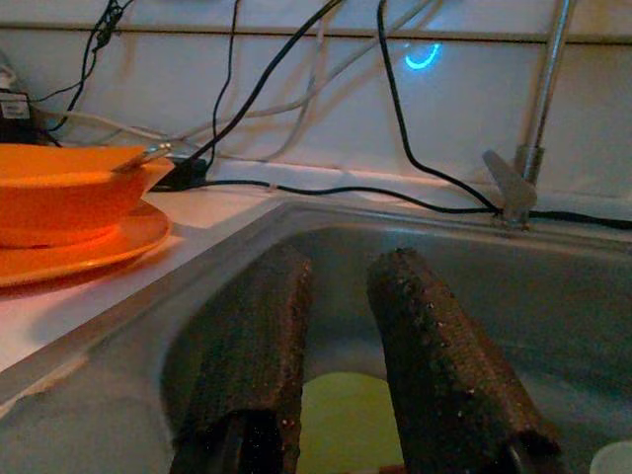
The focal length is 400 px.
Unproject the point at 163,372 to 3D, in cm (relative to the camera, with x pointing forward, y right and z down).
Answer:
(18.3, -7.2, 6.6)

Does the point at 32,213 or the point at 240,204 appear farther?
the point at 240,204

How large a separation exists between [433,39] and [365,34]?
76 millimetres

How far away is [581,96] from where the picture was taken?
1.421 feet

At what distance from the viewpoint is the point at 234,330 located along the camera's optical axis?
6.8cm

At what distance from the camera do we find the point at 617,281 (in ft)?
1.259

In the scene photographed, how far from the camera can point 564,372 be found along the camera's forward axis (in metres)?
0.418

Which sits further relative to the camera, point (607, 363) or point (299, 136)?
point (299, 136)

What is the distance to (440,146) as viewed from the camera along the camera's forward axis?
0.474m

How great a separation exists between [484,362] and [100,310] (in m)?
0.217

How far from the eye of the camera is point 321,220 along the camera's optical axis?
0.427 meters

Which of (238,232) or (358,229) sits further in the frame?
(358,229)

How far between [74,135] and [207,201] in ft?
0.968

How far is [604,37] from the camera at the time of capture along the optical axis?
1.314 ft

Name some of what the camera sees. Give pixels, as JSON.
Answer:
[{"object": "light green plate", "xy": [342, 419]}]

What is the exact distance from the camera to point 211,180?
546 millimetres

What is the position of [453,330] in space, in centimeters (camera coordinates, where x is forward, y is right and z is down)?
(6.7, 2.3, 1.7)

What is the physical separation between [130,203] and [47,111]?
442 mm
